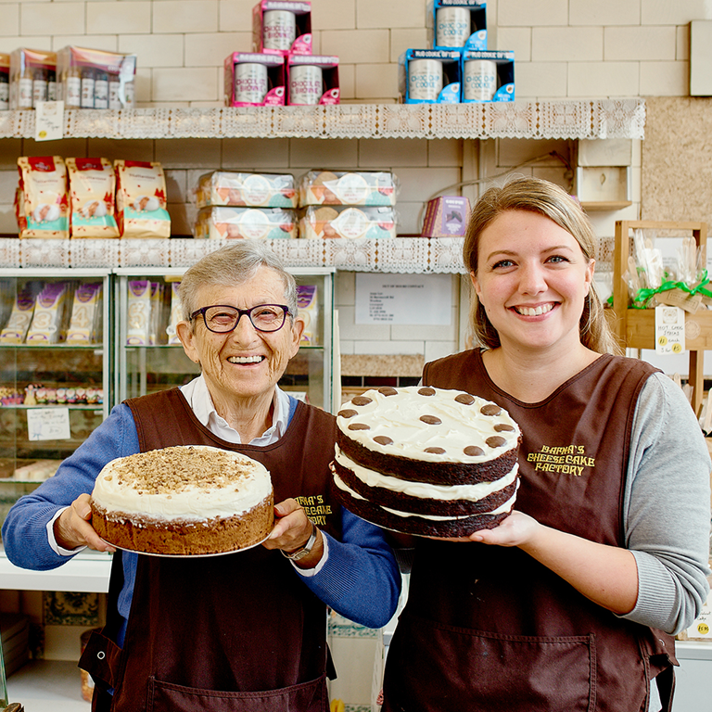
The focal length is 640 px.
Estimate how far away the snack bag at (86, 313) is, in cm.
308.6
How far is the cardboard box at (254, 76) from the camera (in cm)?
293.9
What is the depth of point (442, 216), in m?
2.990
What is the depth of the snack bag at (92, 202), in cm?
302.5
